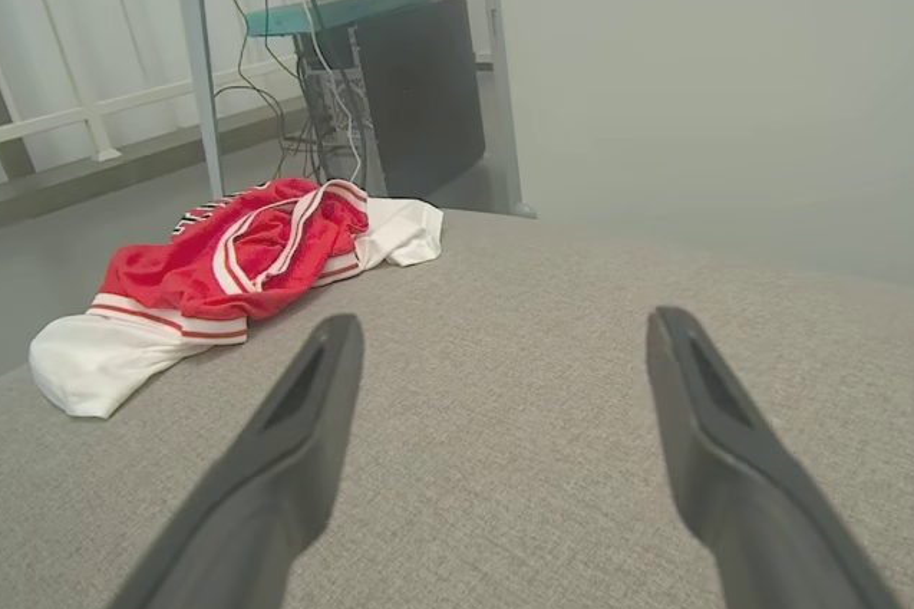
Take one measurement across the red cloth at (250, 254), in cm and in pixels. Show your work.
True size ≈ 17.7 cm
Endpoints: (140, 316), (363, 193)
Apparent size = √((363 − 140)² + (316 − 193)²) = 255 px
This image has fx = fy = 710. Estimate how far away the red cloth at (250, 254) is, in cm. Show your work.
Depth = focal length × true size / apparent size = 710 × 17.7 / 255 = 49.3 cm
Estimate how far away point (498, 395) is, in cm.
34.9
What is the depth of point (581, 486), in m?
0.286
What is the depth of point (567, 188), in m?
0.932
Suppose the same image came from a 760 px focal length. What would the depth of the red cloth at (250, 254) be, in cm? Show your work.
Depth = focal length × true size / apparent size = 760 × 17.7 / 255 = 52.8 cm
